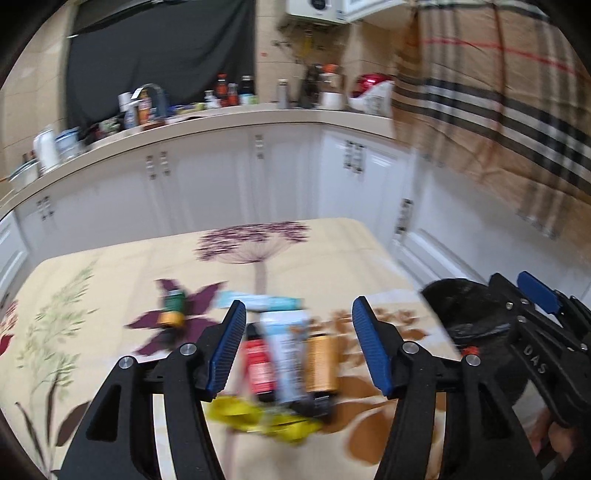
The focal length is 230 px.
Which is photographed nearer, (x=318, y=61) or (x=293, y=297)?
(x=293, y=297)

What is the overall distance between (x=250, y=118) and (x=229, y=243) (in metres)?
0.764

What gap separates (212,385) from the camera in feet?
0.203

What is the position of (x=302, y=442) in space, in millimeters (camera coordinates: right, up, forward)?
(3, -141, 119)

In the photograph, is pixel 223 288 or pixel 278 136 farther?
pixel 278 136

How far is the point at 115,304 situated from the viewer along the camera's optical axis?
0.705 ft

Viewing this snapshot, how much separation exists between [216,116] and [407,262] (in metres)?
0.921

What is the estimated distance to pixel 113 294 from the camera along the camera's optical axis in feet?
0.750

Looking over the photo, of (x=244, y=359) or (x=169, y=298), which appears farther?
(x=169, y=298)

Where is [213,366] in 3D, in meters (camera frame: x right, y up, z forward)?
(-0.031, -0.043, 0.069)

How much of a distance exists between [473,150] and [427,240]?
0.312m

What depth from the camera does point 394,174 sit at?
641mm

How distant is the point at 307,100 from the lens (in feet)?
3.825

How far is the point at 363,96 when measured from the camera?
0.830 m

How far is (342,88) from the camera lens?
1.047 meters

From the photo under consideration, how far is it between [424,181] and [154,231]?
116.3 centimetres

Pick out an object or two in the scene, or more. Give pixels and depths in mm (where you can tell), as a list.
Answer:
- gold packet [321, 362]: 159 mm
- floral-cloth table [92, 295]
- light blue packet [262, 301]: 224 mm
- red packet [260, 366]: 156 mm
- crumpled yellow wrapper [259, 417]: 124 mm
- cluttered beige counter [222, 122]: 808 mm

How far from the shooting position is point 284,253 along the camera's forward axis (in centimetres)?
30.4
